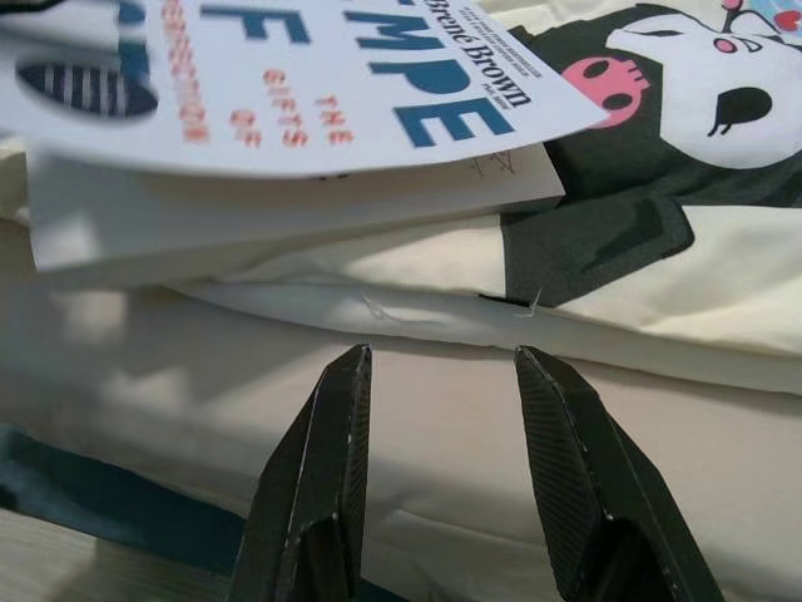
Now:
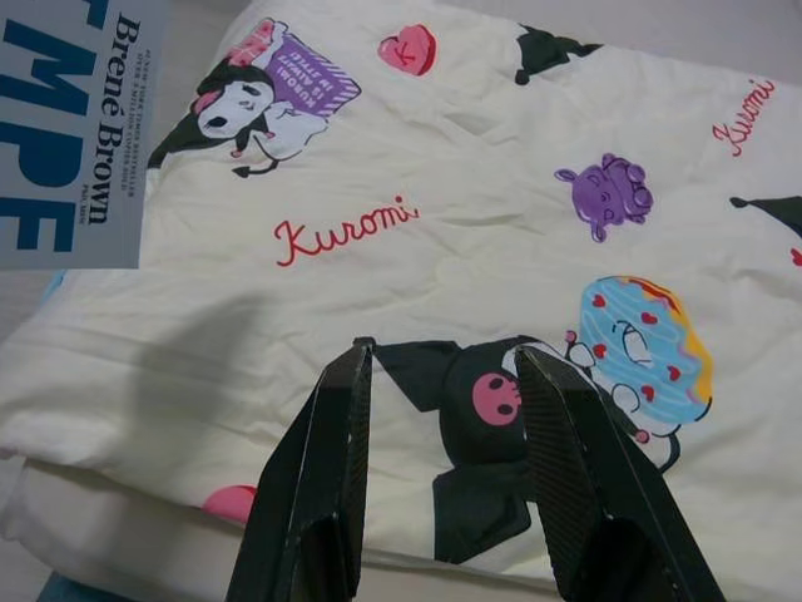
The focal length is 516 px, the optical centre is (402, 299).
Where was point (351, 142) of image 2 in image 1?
out of view
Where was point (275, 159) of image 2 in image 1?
out of view
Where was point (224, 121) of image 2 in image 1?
out of view
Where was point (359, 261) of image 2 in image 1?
out of view
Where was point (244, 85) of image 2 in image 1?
out of view
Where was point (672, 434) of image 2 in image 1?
out of view
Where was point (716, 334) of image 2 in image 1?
out of view
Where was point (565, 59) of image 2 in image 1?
out of view
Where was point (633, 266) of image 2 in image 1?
out of view
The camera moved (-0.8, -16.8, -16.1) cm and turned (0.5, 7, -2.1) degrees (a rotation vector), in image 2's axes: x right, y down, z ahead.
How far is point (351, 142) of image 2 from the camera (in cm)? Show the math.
Match in image 1: out of view, so can't triangulate
Depth by eye ≈ 52.2 cm
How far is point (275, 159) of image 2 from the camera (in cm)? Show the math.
Match in image 1: out of view, so can't triangulate
Depth by eye ≈ 49.8 cm
